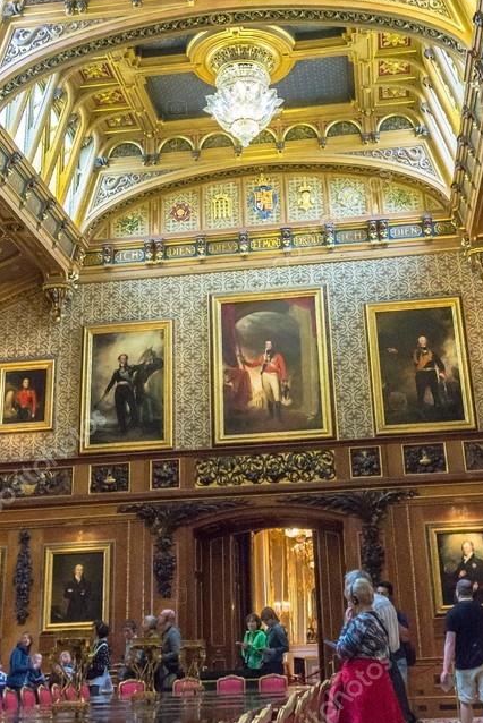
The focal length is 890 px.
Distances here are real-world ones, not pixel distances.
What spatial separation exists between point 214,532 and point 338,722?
34.1ft

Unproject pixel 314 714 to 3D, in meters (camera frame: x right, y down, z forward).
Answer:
(0.50, 2.39, 6.27)

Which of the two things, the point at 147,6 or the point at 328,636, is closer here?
the point at 147,6

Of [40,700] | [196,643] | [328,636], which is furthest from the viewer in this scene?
[328,636]

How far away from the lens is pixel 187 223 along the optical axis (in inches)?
726

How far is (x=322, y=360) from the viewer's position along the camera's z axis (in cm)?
1687

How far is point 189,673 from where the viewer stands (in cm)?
1291

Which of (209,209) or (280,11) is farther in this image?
(209,209)

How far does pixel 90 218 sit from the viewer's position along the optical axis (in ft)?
59.7

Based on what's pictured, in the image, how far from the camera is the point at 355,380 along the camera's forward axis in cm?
1673

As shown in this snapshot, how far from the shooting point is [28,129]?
1524 cm

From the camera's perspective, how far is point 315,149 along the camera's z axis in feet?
59.3

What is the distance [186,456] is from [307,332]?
329 centimetres

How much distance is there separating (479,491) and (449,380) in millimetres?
2119

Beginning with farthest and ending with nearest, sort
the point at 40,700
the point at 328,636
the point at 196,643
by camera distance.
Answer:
1. the point at 328,636
2. the point at 196,643
3. the point at 40,700

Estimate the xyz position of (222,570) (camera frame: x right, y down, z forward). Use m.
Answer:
(-0.35, 3.95, 17.33)

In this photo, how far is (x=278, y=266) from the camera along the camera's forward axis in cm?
1775

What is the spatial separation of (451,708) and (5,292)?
1117 cm

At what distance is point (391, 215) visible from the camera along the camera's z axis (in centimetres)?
1769

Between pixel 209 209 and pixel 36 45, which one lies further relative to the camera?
pixel 209 209

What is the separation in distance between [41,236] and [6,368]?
2926 millimetres

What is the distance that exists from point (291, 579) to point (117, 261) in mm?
11240

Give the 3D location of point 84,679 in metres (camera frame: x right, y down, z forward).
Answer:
(-2.08, 4.20, 12.27)
